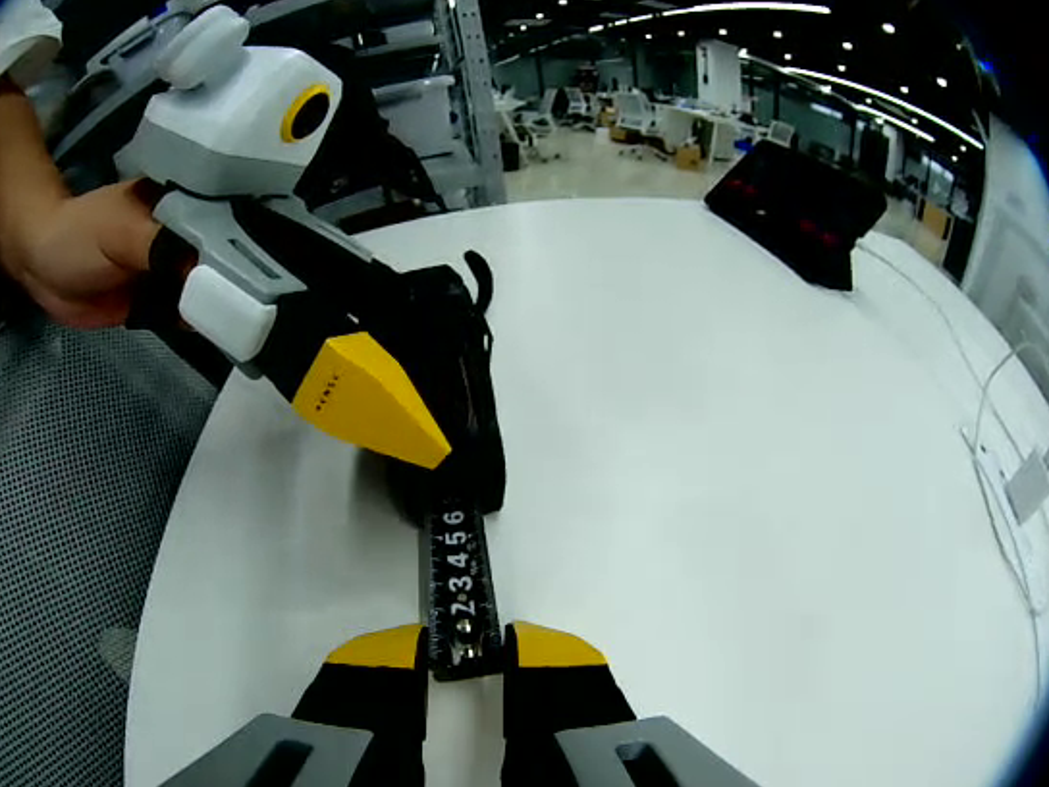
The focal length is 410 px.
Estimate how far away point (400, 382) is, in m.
0.134
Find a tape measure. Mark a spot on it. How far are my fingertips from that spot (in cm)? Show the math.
Where the fingertips would meet: pixel (479, 606), depth ≈ 12.5 cm
Tape measure: pixel (457, 591), depth ≈ 12.0 cm
Forward = object depth − fingertip depth = 12.0 − 12.5 = -0.5 cm
Right of the fingertips ≈ -0.7 cm
Down from the fingertips ≈ -0.8 cm
Straight-line distance = √(forward² + right² + down²) = √((-0.5)² + (-0.7)² + (-0.8)²) = 1.2 cm
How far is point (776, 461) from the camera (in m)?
0.164
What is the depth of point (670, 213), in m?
0.394
